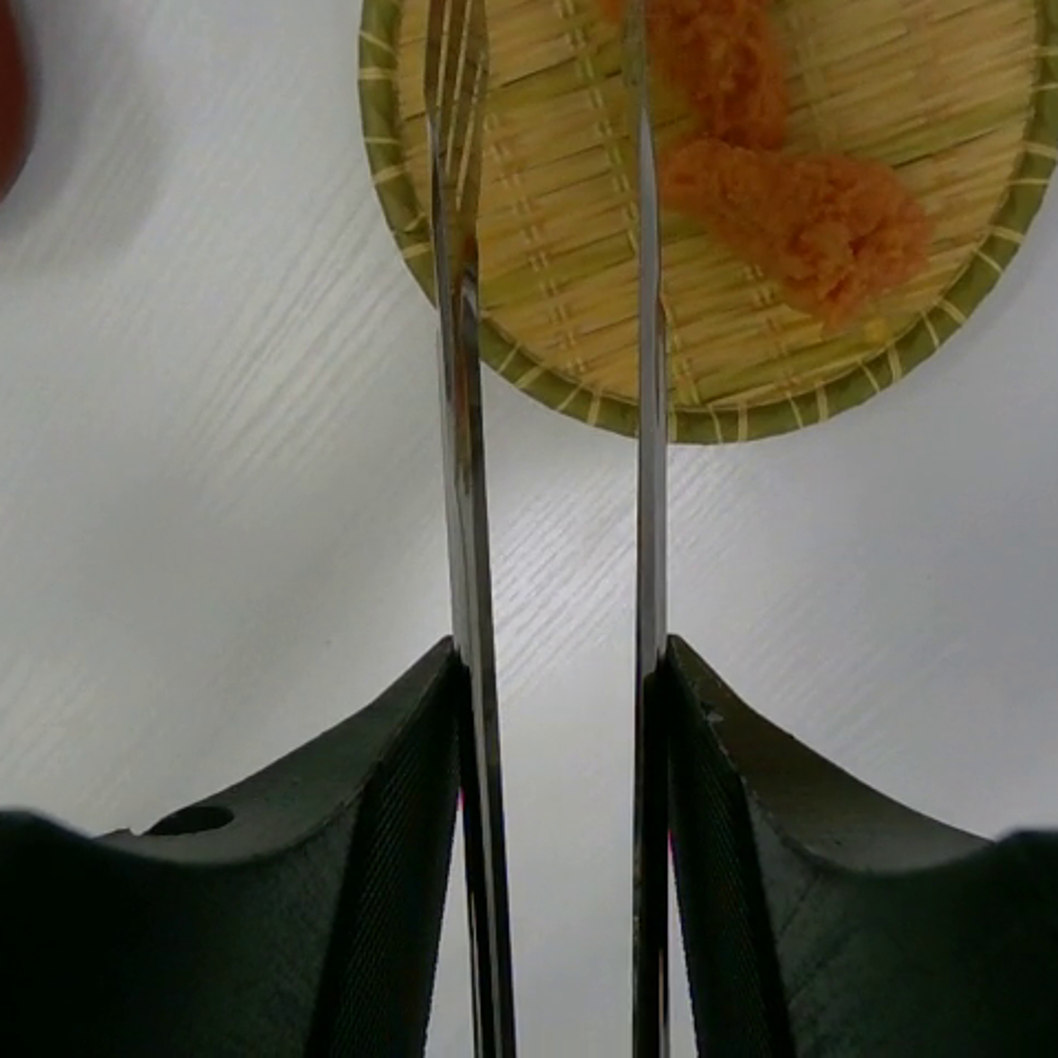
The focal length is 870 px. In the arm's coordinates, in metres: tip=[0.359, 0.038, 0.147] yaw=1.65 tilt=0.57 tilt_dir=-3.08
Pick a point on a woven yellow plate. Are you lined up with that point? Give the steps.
Woven yellow plate: pixel (948, 89)
Going straight down, the gripper lands at: (558, 480)
Error right in the picture ~ 0.100 m
Error up in the picture ~ 0.109 m
Picture right, in the arm's axes = (cos(yaw), sin(yaw)) = (cos(1.65), sin(1.65)) = (-0.079, 0.997)
Picture up, in the arm's axes = (-sin(yaw), cos(yaw)) = (-0.997, -0.079)
Move = error right * picture right + error up * picture up = 0.100 * (-0.079, 0.997) + 0.109 * (-0.997, -0.079) = (-0.117, 0.091) m
New position = tip + move = (0.359, 0.038) + (-0.117, 0.091) = (0.242, 0.129) m
Distance to move = sqrt((-0.117)**2 + 0.091**2) = 0.148 m
Lined up (within 0.02 m)? 0.148 >= 0.02, so no
